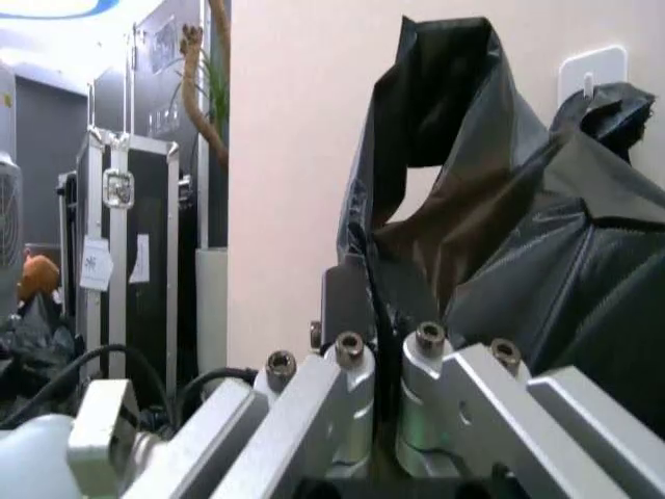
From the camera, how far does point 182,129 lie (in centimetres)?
148.3

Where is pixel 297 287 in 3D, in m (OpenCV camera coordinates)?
(-0.049, 0.043, 0.572)

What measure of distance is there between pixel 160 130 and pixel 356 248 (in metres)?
1.772

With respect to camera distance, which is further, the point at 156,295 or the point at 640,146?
the point at 156,295

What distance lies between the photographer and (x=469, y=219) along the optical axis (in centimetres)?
17.5

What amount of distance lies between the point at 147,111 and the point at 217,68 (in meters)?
0.731

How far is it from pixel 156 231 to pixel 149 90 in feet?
3.174

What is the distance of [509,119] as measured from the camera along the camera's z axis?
0.175 metres

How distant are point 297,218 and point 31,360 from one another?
2.565ft

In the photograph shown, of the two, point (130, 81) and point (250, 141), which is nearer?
point (250, 141)

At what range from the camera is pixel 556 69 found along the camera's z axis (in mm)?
332

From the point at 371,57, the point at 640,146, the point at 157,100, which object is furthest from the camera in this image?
the point at 157,100

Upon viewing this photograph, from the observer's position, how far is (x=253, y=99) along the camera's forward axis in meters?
0.653

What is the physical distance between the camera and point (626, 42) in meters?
0.297

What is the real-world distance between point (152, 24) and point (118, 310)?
4.152 ft

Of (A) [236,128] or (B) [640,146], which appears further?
(A) [236,128]

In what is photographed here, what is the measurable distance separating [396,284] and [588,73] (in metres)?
0.324

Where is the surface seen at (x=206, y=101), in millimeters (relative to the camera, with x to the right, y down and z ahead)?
(-439, -418, 1227)

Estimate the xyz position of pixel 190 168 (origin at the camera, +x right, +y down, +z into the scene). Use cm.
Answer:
(-57.9, -27.2, 143.4)

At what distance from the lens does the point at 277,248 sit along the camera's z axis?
0.607 metres

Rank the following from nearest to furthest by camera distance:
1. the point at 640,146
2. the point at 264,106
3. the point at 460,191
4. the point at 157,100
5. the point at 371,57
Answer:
1. the point at 460,191
2. the point at 640,146
3. the point at 371,57
4. the point at 264,106
5. the point at 157,100

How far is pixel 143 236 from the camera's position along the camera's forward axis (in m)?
1.024

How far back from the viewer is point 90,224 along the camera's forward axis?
93.3cm
